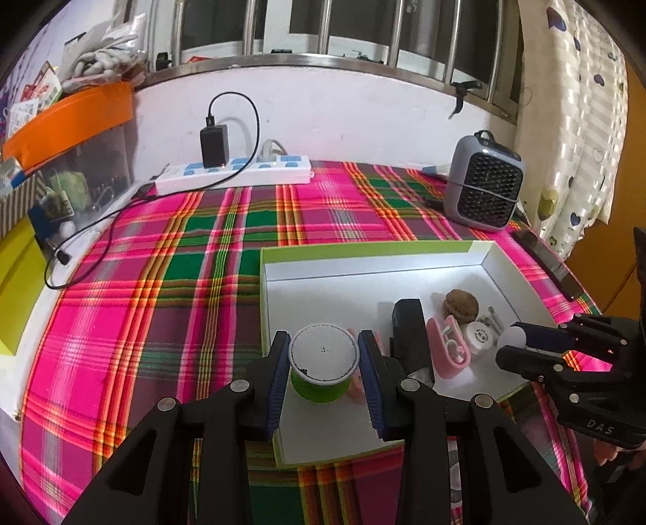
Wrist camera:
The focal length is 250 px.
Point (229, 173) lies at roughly 34 centimetres from the camera.
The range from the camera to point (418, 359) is 13 centimetres.
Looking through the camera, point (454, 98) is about 39 centimetres away.
